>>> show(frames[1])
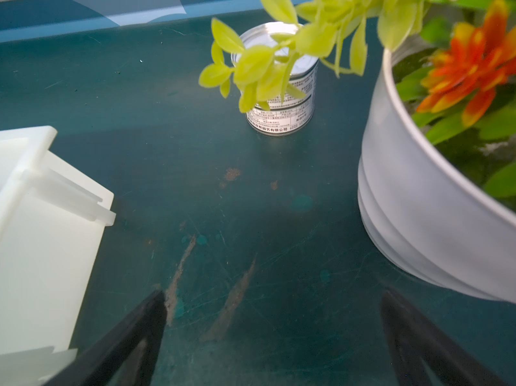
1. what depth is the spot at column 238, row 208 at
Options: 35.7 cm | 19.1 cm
19.1 cm
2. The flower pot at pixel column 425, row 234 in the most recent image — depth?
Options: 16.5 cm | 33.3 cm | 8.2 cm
8.2 cm
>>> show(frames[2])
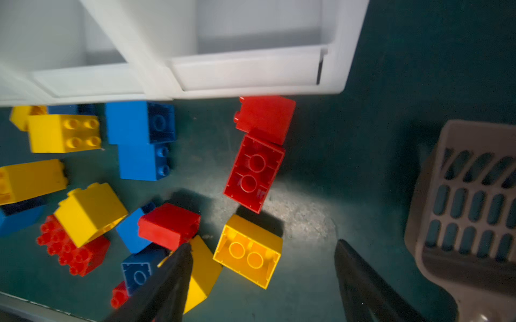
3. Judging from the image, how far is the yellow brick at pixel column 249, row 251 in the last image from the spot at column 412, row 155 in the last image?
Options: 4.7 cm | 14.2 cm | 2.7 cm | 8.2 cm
14.2 cm
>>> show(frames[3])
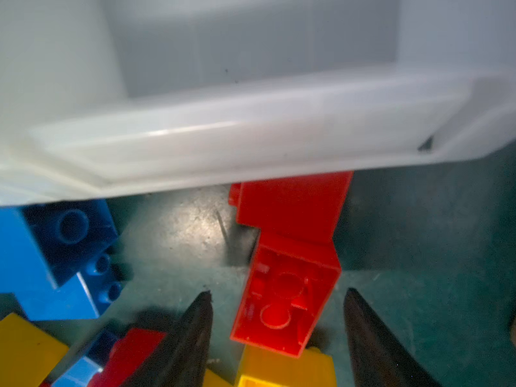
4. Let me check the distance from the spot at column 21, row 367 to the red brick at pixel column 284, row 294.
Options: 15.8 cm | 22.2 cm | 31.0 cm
15.8 cm
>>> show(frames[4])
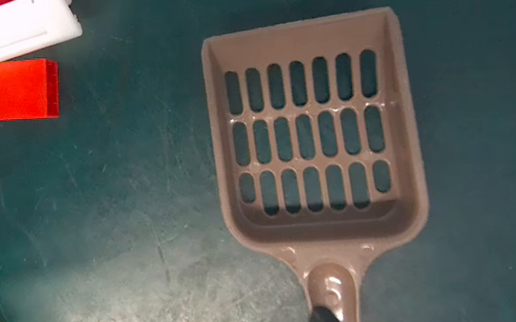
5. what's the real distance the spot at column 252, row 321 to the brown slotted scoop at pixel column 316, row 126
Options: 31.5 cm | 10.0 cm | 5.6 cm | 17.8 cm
10.0 cm
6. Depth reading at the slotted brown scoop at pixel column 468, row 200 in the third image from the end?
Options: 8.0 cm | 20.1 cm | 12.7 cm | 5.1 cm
12.7 cm
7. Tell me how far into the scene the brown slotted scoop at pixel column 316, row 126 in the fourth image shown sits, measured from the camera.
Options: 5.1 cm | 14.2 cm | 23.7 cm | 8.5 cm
23.7 cm
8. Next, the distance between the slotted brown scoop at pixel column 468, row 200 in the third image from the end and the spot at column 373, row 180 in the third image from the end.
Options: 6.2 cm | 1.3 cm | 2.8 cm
6.2 cm
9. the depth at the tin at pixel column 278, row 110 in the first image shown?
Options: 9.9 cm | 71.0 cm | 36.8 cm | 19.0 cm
19.0 cm
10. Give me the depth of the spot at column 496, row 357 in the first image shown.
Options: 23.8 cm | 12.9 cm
12.9 cm
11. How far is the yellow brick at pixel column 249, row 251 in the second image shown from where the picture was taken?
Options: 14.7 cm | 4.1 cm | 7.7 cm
14.7 cm
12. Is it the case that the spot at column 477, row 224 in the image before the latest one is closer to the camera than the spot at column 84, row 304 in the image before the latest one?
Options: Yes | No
Yes
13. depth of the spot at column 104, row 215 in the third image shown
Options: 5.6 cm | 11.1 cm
11.1 cm
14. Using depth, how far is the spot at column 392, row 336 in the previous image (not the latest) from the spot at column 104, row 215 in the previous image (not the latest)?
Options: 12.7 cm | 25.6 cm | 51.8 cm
12.7 cm
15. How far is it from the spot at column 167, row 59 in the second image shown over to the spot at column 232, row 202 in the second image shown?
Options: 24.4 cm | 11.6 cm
11.6 cm
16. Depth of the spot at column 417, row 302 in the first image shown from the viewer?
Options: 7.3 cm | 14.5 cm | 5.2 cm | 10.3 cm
14.5 cm
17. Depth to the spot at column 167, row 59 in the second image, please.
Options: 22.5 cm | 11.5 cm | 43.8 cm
11.5 cm
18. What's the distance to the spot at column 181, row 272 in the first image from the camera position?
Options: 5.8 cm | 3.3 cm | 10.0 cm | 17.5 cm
17.5 cm
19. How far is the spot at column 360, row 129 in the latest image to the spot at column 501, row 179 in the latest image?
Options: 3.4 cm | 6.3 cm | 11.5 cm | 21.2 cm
6.3 cm
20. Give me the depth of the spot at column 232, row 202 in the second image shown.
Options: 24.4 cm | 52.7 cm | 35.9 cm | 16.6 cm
16.6 cm
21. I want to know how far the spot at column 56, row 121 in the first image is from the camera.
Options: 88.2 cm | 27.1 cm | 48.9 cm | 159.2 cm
27.1 cm
